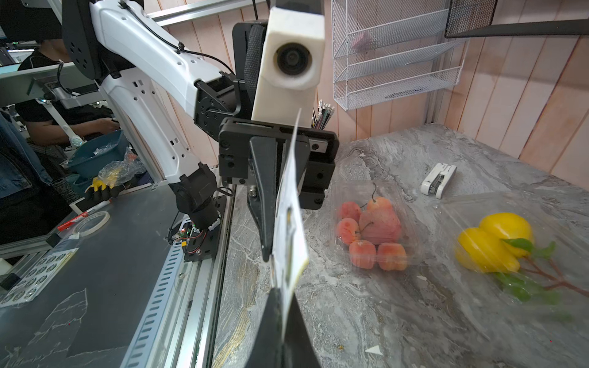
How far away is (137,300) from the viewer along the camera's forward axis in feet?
1.292

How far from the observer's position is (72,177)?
74.3 centimetres

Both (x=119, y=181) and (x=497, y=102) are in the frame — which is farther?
(x=119, y=181)

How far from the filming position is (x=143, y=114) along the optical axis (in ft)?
1.193

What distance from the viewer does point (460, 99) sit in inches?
25.45

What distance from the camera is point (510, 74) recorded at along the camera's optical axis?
50.6 cm

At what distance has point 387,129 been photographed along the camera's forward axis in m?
0.772

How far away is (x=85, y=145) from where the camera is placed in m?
0.782

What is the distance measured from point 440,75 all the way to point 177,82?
686 mm

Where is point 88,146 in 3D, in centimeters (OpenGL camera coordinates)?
(-74.6, 12.5, -79.1)

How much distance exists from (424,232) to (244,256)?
0.355 m

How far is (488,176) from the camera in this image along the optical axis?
1.540 feet

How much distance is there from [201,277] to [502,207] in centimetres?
60.0

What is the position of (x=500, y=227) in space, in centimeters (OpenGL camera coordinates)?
(32.0, -6.3, -30.2)

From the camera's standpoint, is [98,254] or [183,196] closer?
[183,196]

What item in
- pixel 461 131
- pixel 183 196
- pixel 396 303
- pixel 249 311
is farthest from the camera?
pixel 461 131

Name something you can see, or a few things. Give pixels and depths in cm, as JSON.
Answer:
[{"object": "white stapler", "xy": [437, 180], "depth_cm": 45.5}]

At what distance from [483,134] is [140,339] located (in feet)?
3.048
